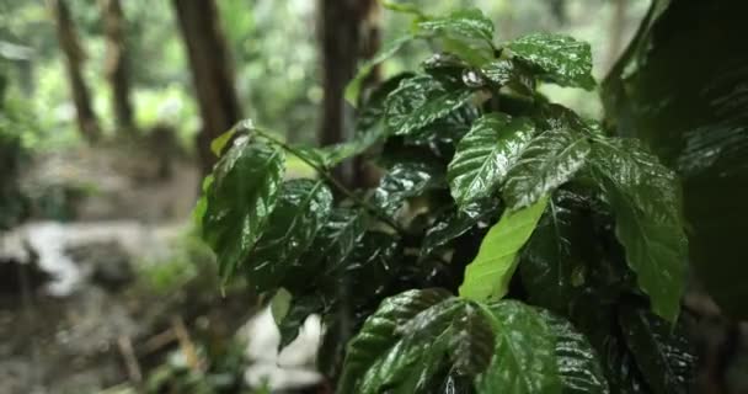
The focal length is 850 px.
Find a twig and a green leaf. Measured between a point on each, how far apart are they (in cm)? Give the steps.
Twig: at (335, 182), depth ~ 81.0 cm
Green leaf: at (645, 218), depth ~ 63.0 cm
Offset across the image ~ 23.9 cm
Depth offset = 81.0 - 63.0 = 18.0 cm
Distance = sqrt(offset across the image**2 + depth offset**2) = sqrt(23.9**2 + 18.0**2) = 29.9 cm
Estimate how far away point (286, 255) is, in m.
0.750
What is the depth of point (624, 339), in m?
0.755
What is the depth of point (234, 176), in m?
0.731
